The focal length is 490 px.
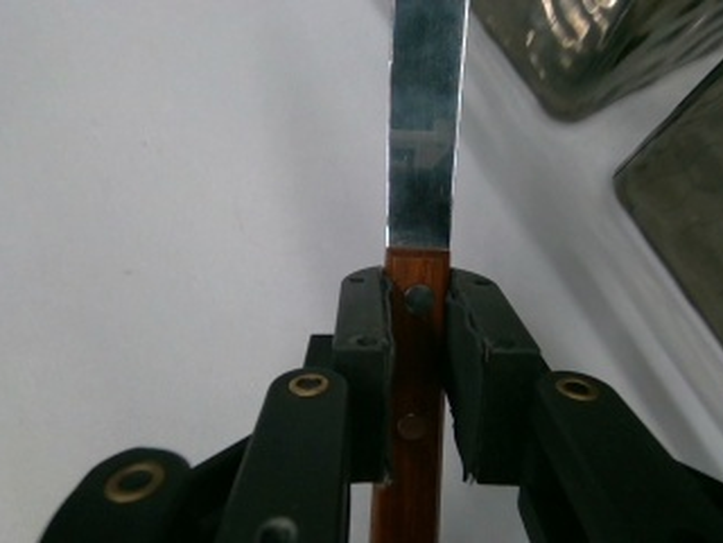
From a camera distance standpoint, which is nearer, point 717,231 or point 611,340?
point 717,231

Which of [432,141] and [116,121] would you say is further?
[116,121]

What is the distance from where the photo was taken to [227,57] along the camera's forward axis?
184 millimetres

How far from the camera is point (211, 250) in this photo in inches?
6.49

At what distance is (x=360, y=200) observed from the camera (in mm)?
166

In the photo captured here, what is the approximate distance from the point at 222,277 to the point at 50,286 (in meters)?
0.060

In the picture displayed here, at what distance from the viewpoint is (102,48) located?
0.622 ft

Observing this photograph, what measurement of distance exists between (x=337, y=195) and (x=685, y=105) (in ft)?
0.331

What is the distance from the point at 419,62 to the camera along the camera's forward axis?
87mm

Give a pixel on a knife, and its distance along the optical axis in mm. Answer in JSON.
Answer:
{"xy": [425, 145], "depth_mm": 90}

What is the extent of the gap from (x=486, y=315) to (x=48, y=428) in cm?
14.5

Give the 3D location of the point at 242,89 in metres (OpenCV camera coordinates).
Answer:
(-0.043, -0.067, 0.180)

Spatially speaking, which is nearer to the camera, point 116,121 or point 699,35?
point 699,35

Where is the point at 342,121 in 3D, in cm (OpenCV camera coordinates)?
(-0.7, -5.3, 17.4)

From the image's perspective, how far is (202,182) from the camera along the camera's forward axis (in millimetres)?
172

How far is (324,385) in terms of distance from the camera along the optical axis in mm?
71

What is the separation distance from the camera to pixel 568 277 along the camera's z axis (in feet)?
0.505

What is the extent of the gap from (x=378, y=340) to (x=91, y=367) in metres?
0.123
